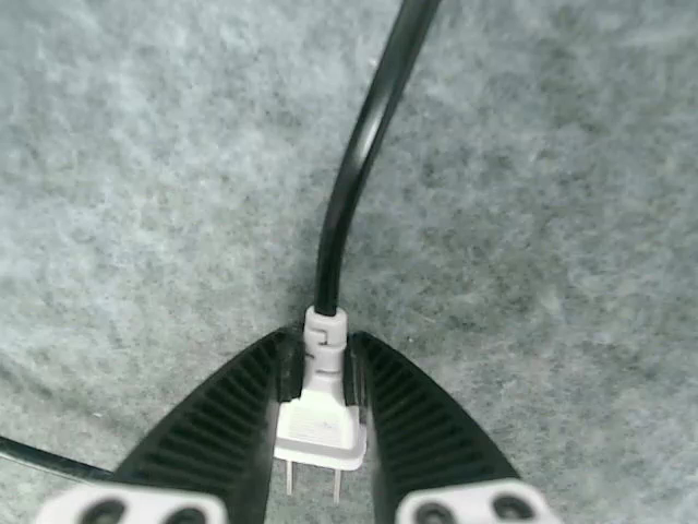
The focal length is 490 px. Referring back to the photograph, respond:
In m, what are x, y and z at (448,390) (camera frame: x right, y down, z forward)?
(0.023, 0.033, 0.128)

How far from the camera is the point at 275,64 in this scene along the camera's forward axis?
9.7cm

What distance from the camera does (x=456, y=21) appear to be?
93 millimetres

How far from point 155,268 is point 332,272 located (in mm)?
43

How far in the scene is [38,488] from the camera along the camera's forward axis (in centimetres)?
14.4

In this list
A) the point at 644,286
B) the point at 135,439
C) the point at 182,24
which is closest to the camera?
the point at 182,24

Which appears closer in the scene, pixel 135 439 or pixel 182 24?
pixel 182 24

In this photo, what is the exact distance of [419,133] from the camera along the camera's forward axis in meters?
0.10

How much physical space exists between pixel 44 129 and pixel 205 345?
59 mm

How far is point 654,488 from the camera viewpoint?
14.1 cm

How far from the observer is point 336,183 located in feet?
0.32

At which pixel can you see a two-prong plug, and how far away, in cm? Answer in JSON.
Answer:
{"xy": [319, 424], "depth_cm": 11.8}

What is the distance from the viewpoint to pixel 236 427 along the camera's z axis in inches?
3.50

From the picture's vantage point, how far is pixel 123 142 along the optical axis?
0.10 metres

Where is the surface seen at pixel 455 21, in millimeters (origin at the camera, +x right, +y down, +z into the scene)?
(18, -45, 93)

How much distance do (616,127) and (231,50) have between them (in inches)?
3.08

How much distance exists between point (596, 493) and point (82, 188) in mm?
156
